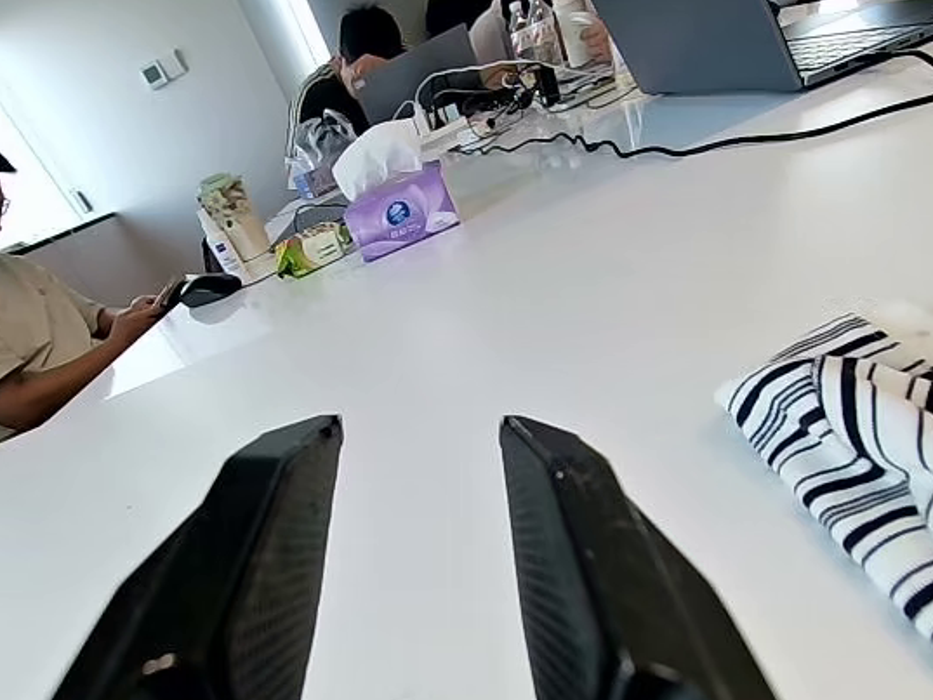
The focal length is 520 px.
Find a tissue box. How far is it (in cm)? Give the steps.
Position in the image: (407, 209)
Edge pixels: (352, 233), (446, 193)
Size in pixels = sqrt((446 - 352)^2 + (233 - 193)^2) = 102 px
True size: about 11.2 cm
Depth = focal length * true size / size in pixels = 520 * 11.2 / 102 = 57.1 cm
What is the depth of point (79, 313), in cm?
115.5
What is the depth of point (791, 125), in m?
0.402
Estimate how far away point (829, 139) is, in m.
0.356
